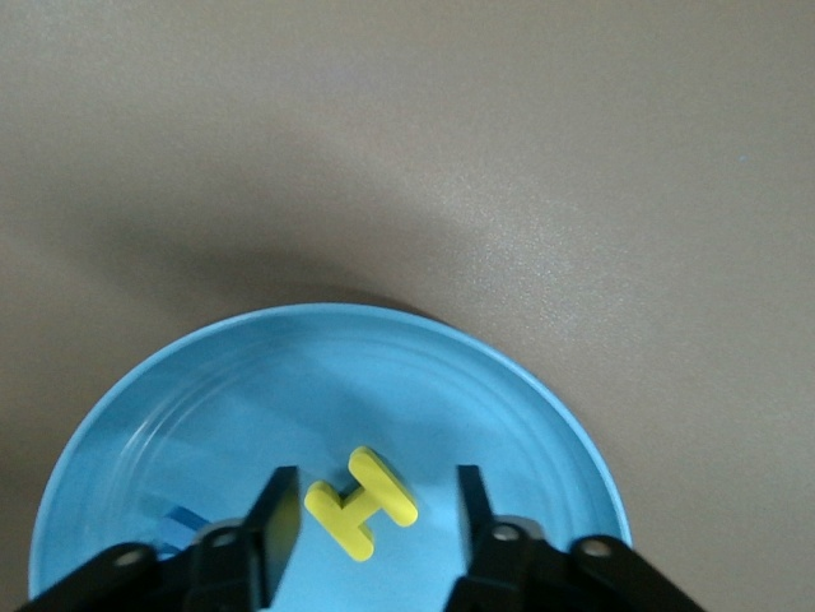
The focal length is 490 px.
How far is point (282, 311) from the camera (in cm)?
14.6
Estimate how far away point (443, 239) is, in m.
0.17
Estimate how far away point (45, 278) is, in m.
0.17
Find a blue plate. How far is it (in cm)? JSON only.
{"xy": [289, 385], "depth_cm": 17.1}
